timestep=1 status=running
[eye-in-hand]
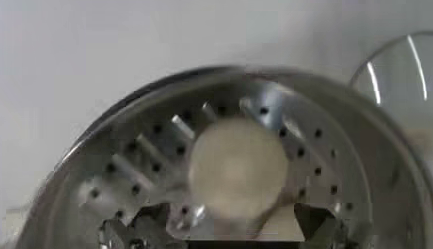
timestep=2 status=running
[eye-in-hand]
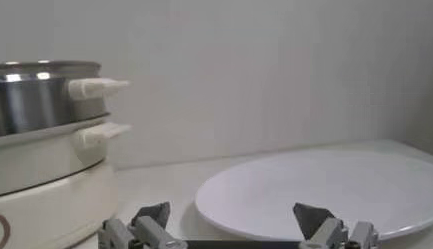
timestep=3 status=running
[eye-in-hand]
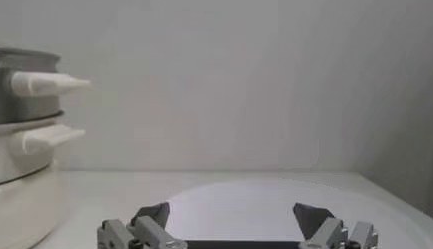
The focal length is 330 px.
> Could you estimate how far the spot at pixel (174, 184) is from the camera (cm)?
57.4 cm
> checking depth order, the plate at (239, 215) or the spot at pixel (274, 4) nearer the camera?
The plate at (239, 215)
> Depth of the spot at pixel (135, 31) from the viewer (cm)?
59.8 cm
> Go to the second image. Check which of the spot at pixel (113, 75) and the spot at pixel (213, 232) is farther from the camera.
The spot at pixel (113, 75)
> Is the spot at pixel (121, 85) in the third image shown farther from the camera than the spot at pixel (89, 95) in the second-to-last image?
Yes
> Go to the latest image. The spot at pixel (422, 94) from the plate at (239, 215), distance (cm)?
46.6 cm
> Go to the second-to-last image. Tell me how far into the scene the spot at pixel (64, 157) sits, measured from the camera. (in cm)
37.5 cm
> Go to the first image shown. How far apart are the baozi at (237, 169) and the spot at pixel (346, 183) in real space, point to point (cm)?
11.8 cm
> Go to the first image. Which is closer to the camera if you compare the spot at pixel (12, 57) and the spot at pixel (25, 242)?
The spot at pixel (25, 242)
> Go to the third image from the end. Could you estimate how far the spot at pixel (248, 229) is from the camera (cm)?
27.4 cm
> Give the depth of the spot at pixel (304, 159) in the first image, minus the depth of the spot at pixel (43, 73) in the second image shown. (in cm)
-7.8 cm
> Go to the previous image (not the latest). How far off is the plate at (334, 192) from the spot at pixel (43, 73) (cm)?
37.3 cm
